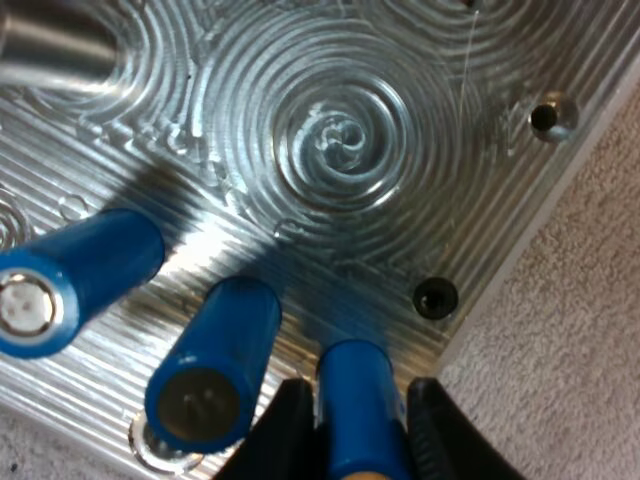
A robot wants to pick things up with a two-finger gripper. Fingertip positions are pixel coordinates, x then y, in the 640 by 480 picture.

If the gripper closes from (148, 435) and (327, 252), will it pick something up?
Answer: Yes

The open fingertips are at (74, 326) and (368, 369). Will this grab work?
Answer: No

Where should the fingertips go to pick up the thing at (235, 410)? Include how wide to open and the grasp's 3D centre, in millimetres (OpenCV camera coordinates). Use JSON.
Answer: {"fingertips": [[191, 270], [262, 401]], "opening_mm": 32, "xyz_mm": [-21, 19, 128]}

